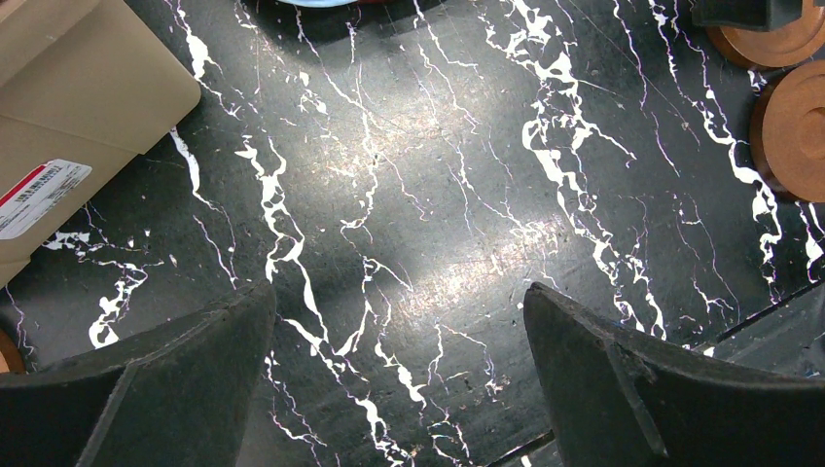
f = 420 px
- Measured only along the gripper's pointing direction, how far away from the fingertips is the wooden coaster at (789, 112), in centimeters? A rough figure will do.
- 20 centimeters
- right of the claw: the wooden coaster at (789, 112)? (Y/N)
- Y
